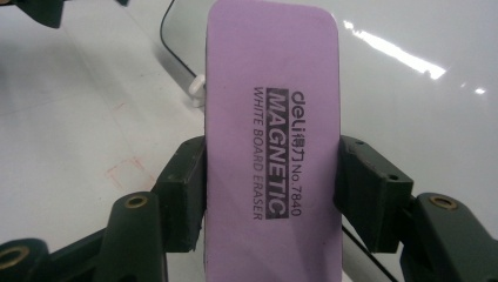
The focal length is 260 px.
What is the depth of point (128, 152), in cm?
22.9
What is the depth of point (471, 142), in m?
0.14
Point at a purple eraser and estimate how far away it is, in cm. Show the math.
Location: (274, 242)
Edges: (207, 140), (337, 140)
Apparent size = 337 - 207 = 130 px
Actual size ≈ 4.8 cm
Distance from the camera = focal length · actual size / apparent size = 260 · 4.8 / 130 = 9.6 cm
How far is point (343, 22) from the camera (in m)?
0.19
